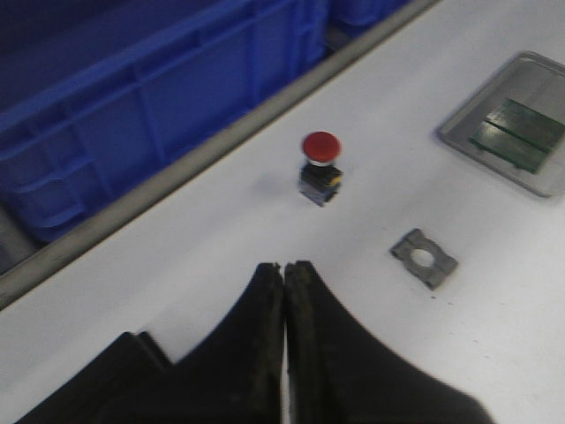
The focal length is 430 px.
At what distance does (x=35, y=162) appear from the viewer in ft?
1.132

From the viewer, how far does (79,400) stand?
1.071ft

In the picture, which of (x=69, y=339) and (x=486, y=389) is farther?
(x=69, y=339)

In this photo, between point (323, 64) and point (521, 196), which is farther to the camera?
point (323, 64)

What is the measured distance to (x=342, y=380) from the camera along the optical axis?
0.064 m

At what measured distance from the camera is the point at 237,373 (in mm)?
66

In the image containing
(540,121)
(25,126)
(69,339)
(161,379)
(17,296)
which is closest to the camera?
(161,379)

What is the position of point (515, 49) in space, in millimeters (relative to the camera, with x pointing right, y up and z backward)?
(343, 210, -645)

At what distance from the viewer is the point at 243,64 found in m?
0.460

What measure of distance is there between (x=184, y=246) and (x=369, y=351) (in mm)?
389

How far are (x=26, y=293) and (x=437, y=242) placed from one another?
0.404 meters

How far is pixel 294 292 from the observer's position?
10.5 cm

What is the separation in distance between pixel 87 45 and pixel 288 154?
0.310m

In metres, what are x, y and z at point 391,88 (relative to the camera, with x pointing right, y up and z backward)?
(0.148, 0.142, -0.595)

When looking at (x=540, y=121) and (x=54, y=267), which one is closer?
(x=54, y=267)

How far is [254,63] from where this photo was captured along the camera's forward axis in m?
0.470

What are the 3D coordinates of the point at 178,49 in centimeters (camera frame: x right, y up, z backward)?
(-9.1, 12.4, -37.8)

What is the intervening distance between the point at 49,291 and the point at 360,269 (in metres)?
0.299

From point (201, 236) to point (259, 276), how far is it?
0.348 m

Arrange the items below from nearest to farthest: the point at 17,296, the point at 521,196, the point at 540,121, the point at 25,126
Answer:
the point at 25,126 → the point at 17,296 → the point at 521,196 → the point at 540,121

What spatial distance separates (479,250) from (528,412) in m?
0.147

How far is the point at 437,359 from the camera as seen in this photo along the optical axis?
1.212 feet

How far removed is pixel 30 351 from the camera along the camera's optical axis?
383 millimetres
